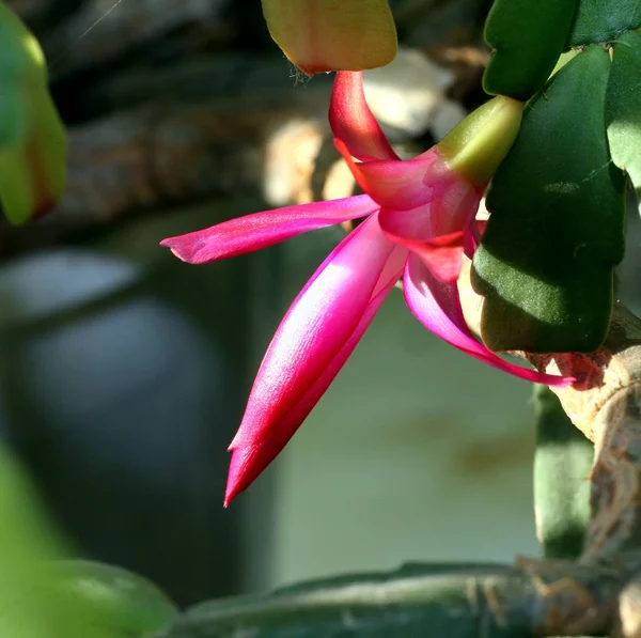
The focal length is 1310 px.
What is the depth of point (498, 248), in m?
0.178
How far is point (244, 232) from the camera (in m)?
0.174
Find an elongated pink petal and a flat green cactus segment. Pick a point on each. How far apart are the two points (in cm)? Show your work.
Elongated pink petal: pixel (311, 344), depth ≈ 16.6 cm
Flat green cactus segment: pixel (553, 221), depth ≈ 17.8 cm
Difference across the image ≈ 3.7 cm
Depth difference = 17.8 − 16.6 = 1.2 cm
Total distance = √(difference across the image² + depth difference²) = √(3.7² + 1.2²) = 3.9 cm
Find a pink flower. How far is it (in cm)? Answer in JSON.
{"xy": [352, 274], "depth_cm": 16.9}
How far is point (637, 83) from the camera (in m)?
0.180
